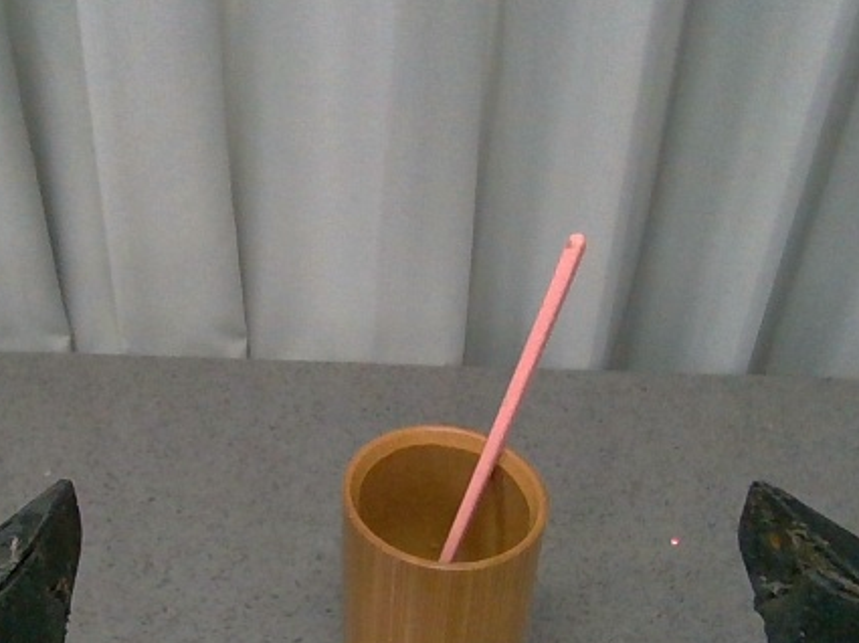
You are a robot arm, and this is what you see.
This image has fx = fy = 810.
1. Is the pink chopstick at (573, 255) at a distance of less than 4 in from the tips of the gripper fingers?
No.
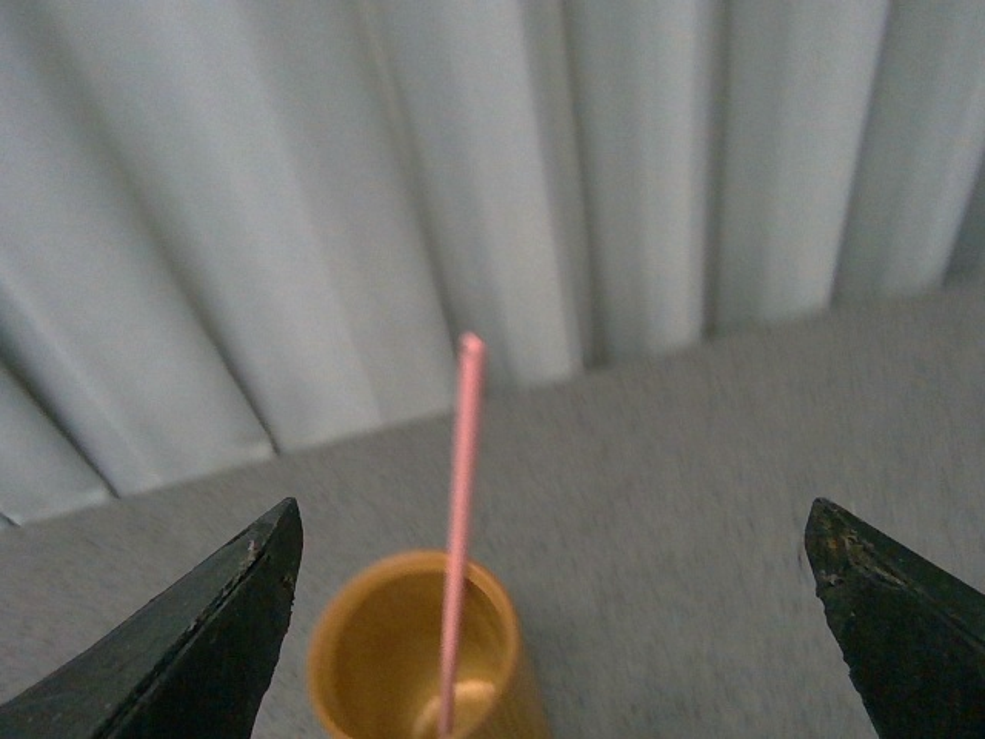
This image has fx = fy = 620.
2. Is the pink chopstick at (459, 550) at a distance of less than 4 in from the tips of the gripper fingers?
No.
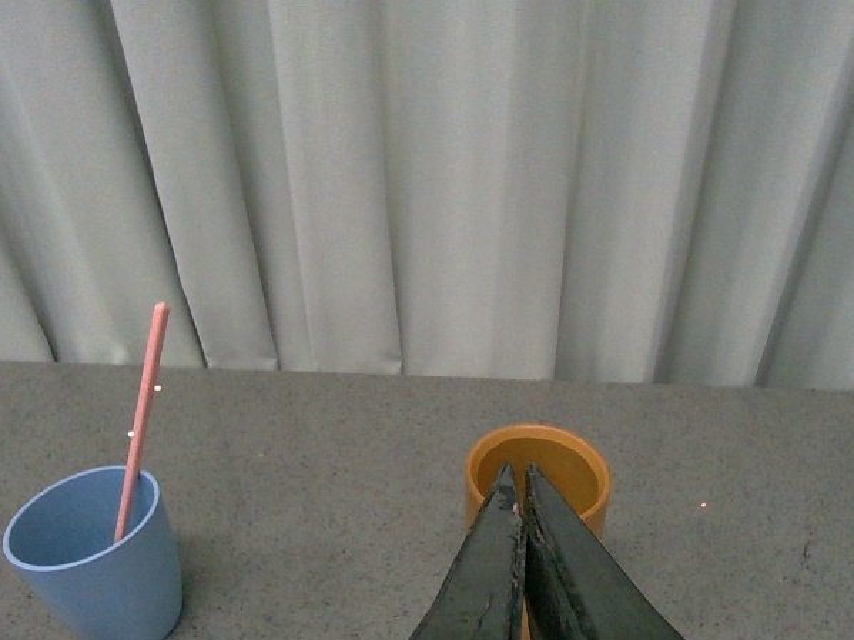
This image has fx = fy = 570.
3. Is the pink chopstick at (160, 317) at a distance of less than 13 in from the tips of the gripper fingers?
Yes.
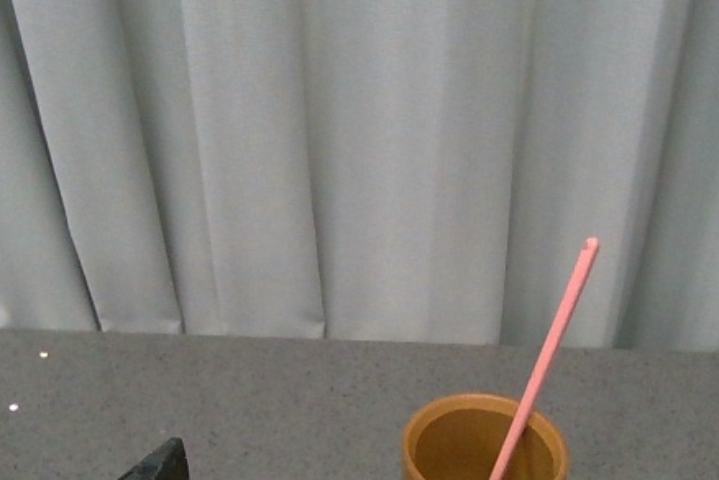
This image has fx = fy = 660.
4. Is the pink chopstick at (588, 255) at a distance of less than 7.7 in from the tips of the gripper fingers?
No.
